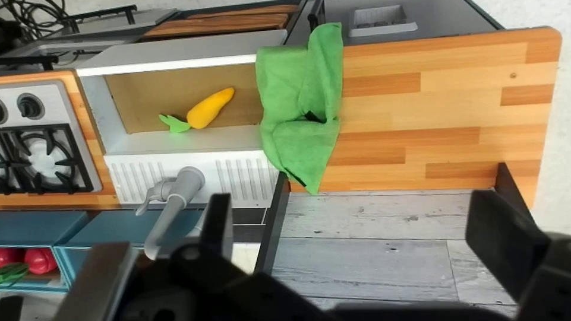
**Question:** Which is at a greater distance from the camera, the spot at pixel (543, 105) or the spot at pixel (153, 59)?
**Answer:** spot at pixel (153, 59)

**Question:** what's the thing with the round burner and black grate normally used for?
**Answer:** It's normally used for heating and cooking food in pots and pans.

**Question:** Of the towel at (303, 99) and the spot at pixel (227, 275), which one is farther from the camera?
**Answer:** towel at (303, 99)

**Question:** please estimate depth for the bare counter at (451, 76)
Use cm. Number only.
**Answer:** 60.9

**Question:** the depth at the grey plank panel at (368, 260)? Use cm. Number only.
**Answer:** 58.6

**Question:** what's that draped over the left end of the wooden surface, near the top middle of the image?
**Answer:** a green cloth

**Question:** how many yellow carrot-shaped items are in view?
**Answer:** just one

